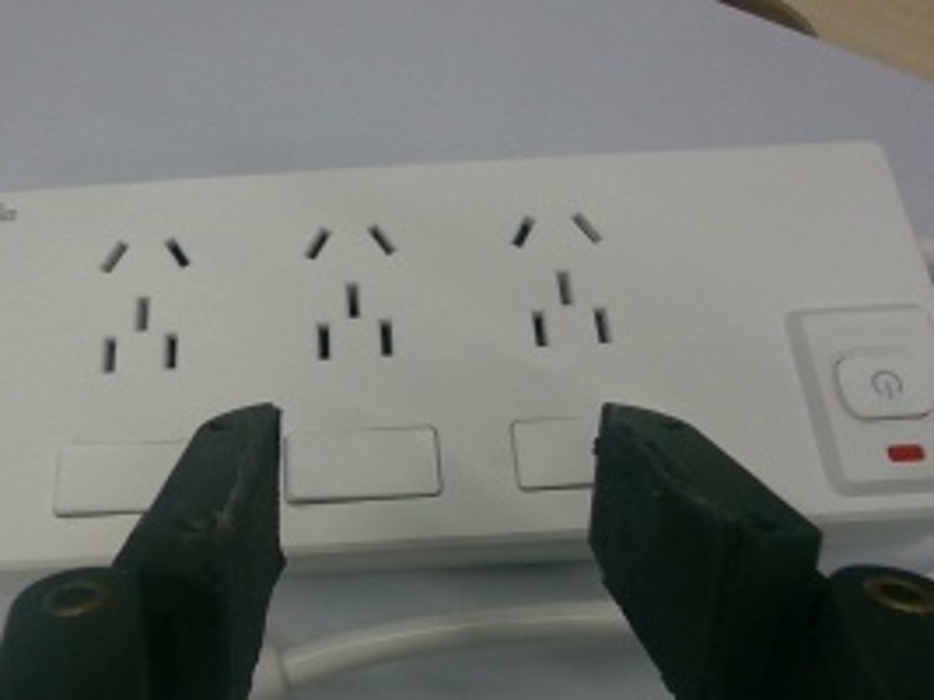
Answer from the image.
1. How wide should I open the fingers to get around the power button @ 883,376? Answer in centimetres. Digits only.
1.7
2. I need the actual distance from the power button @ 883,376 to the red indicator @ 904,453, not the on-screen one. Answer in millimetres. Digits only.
16
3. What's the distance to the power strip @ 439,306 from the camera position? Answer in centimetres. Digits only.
15.7
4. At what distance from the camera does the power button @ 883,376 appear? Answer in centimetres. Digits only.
14.6
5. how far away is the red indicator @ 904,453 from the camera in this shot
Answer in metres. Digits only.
0.141
